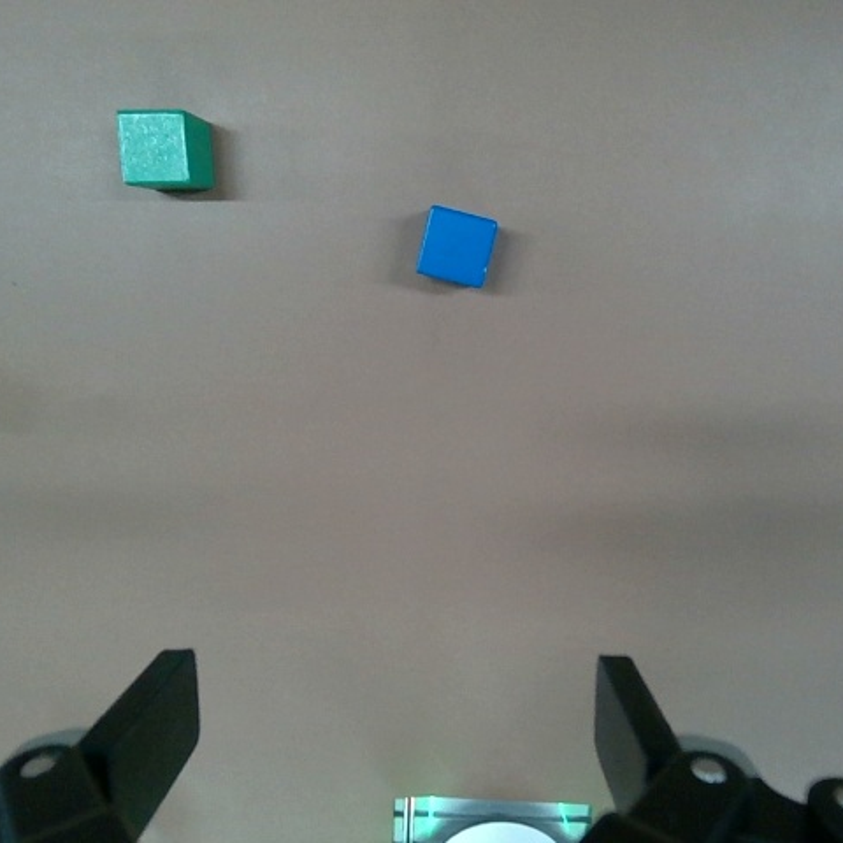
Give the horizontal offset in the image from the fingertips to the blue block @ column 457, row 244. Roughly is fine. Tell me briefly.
2 centimeters to the right, roughly.
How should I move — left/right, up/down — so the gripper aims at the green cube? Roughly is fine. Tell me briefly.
That's 18 centimeters to the left and 22 centimeters up.
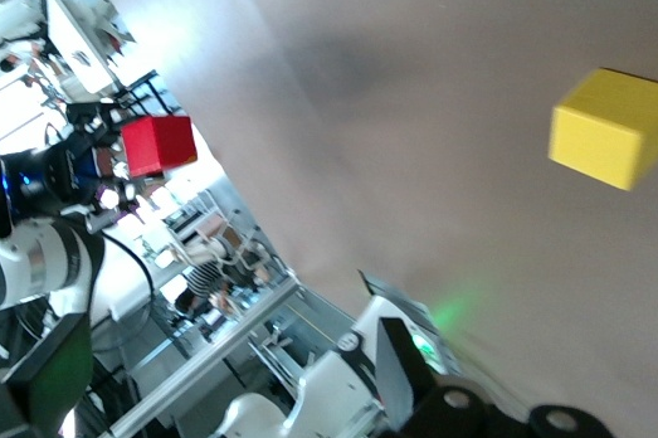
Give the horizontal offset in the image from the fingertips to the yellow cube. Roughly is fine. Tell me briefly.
21 centimeters to the right, roughly.
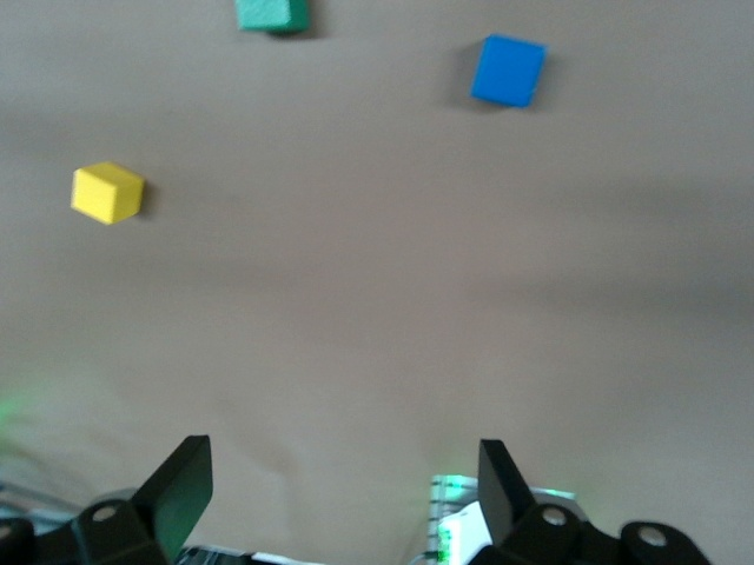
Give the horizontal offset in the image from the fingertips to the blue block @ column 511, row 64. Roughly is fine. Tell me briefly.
13 centimeters to the right, roughly.
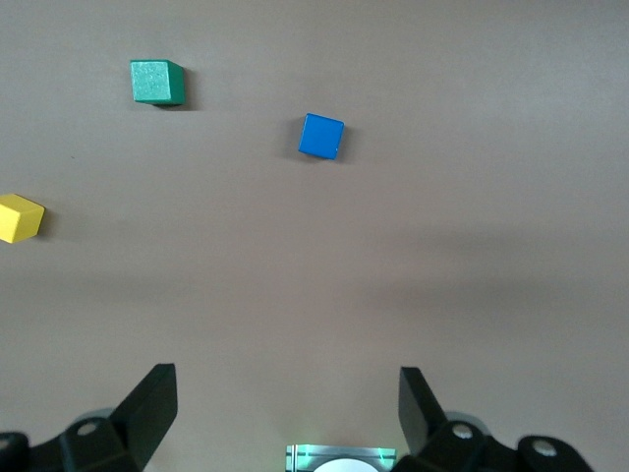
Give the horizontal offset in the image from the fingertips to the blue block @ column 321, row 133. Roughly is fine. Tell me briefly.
2 centimeters to the right, roughly.
